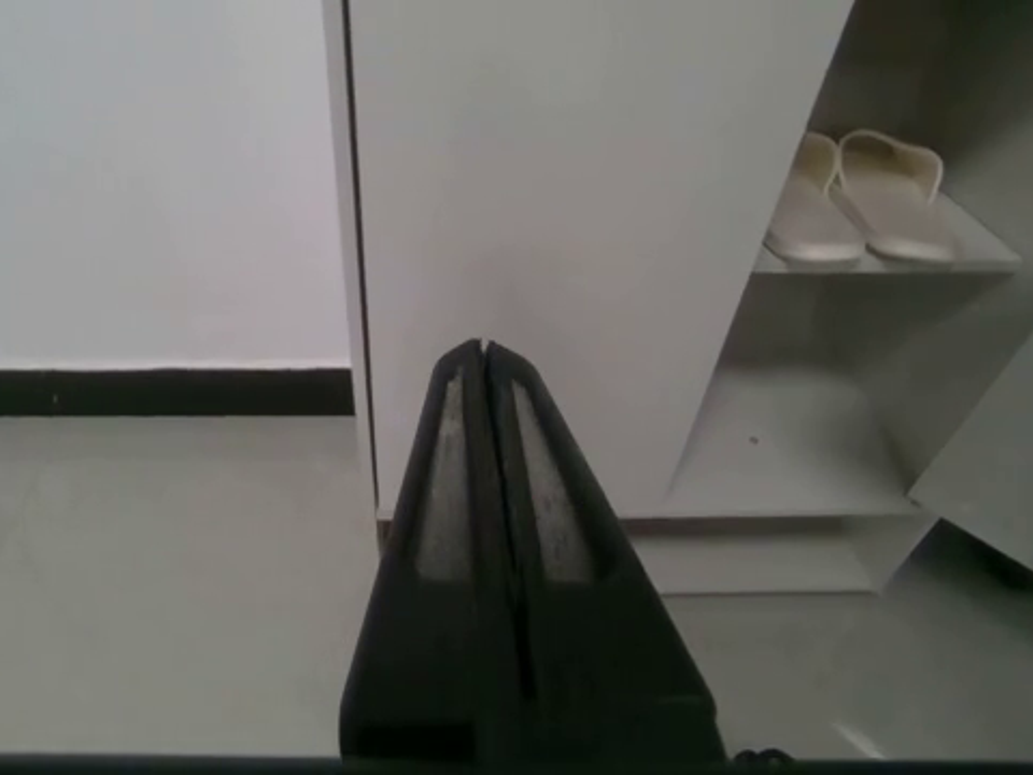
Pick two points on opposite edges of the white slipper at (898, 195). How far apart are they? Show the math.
Actual size ≈ 9.0 cm
Endpoints: (833, 195), (935, 195)
Size in the image = 935 − 833 = 102 px
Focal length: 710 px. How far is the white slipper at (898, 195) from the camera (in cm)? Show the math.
Distance from the camera = focal length × actual size ÷ size in the image = 710 × 9.0 ÷ 102 = 62.6 cm
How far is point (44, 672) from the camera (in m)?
0.726
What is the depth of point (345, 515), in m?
0.861
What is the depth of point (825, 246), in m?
0.560
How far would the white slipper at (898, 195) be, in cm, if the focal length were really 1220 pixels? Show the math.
Distance from the camera = focal length × actual size ÷ size in the image = 1220 × 9.0 ÷ 102 = 107.6 cm
